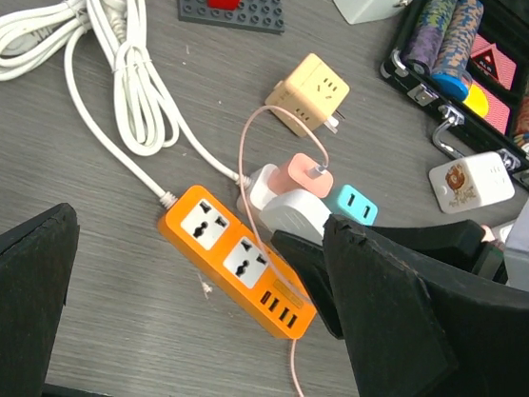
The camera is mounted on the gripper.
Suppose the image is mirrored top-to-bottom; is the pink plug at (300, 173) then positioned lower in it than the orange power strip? yes
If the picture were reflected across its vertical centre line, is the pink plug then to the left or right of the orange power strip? left
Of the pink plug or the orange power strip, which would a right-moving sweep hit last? the pink plug
